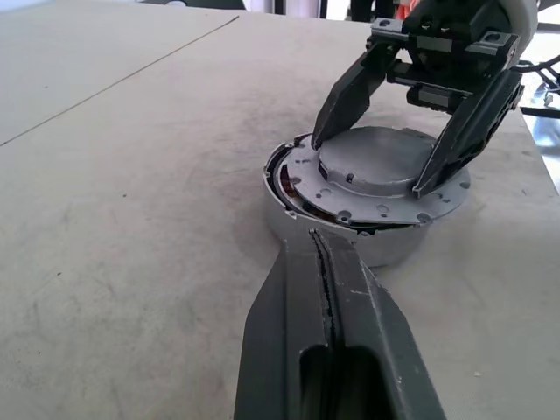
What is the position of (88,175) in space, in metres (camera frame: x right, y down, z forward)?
(-0.123, -0.024, 0.219)

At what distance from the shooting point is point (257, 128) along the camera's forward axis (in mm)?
270

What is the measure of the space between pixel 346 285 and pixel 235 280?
9.9cm

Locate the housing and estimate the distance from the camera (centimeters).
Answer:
[367, 248], 15.3 centimeters

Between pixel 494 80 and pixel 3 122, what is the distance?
0.354 metres

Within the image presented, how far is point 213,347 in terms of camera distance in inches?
5.22

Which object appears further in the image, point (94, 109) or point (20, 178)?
point (94, 109)

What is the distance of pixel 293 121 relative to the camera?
280 mm

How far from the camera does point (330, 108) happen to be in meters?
0.189

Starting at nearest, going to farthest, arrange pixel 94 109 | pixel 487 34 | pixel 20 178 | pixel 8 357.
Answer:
pixel 8 357 → pixel 487 34 → pixel 20 178 → pixel 94 109

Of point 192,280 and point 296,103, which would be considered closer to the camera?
point 192,280

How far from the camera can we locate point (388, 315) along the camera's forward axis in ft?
0.207

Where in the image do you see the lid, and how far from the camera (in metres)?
(375,171), 0.167 metres

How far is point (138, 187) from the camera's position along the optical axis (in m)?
0.209

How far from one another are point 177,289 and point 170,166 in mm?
102

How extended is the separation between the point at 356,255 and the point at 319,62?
37.2cm

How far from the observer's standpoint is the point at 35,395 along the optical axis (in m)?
0.119

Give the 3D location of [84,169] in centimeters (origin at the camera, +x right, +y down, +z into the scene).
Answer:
(-12.9, -2.9, 22.5)

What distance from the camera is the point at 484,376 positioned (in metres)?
0.126
